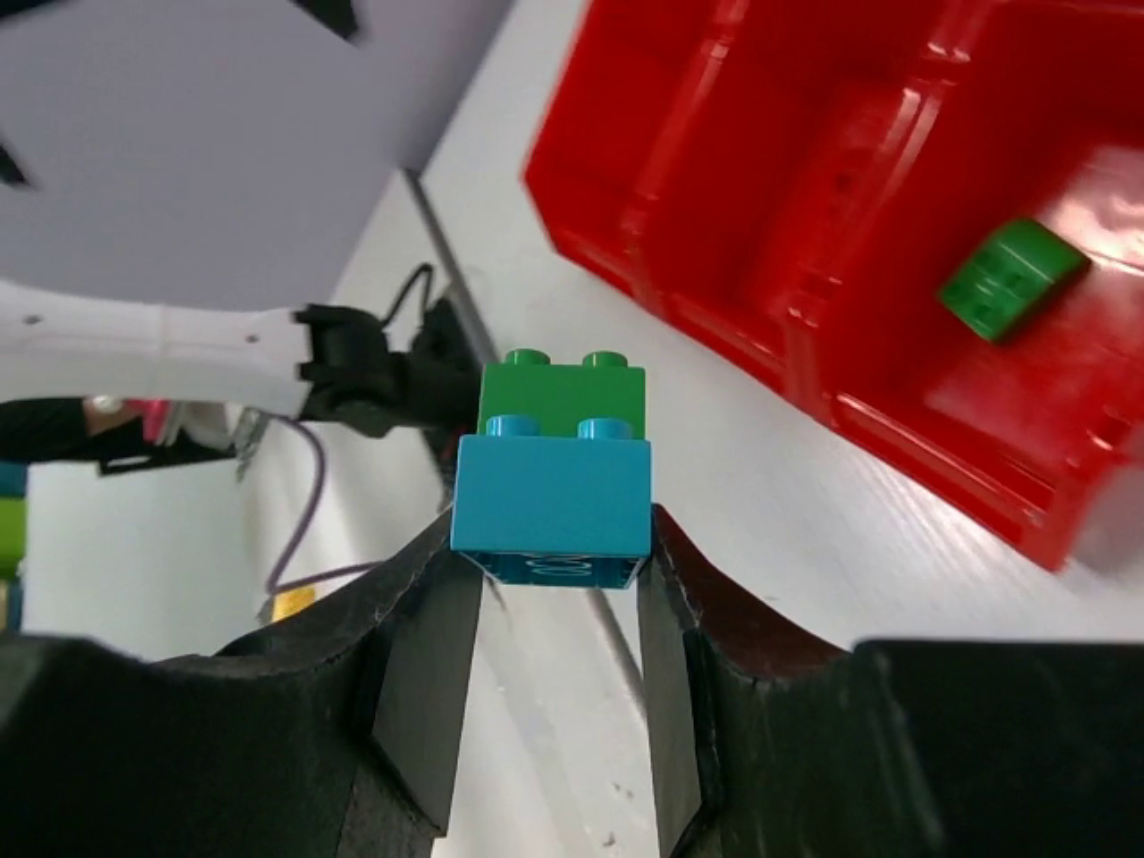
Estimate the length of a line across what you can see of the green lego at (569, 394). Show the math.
True size ≈ 3.1 cm
Edges: (480, 392), (645, 396)
Size in pixels = √((645 - 480)² + (396 - 392)²) = 165 px
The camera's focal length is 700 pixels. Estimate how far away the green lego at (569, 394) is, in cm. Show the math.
Distance = focal length · true size / size in pixels = 700 · 3.1 / 165 = 13.2 cm
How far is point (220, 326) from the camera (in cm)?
47.3
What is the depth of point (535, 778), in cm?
50.5
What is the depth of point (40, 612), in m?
2.03
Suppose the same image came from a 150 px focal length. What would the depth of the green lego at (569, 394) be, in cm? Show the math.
Distance = focal length · true size / size in pixels = 150 · 3.1 / 165 = 2.8 cm
